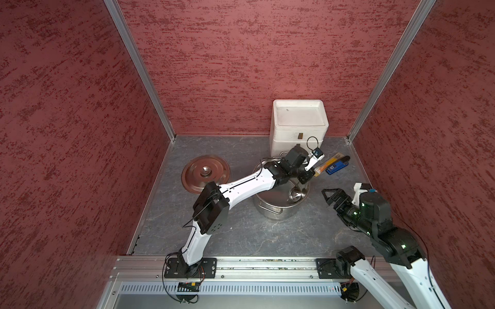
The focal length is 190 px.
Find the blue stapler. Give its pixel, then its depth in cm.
(344, 161), 106.2 cm
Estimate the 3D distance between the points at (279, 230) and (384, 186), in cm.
59.8
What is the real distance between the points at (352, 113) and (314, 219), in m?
0.686
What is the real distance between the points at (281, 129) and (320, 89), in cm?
32.1
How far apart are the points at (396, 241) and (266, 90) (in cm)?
82.9
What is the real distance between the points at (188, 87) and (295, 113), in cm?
59.4
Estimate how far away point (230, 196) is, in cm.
51.0
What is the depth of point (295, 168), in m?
0.684
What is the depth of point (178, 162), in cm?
109.7
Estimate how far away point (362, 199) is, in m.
0.507
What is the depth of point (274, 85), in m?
0.984
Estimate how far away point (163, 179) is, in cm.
103.2
